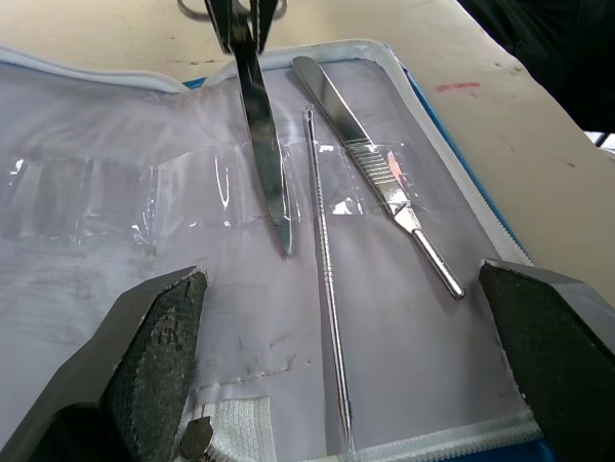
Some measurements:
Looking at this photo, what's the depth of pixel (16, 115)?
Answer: 15.3 centimeters
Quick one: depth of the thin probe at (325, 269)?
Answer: 10.5 centimeters
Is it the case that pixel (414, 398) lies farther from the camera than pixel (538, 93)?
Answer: no
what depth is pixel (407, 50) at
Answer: 19.9 centimeters
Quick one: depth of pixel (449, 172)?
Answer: 12.7 centimeters
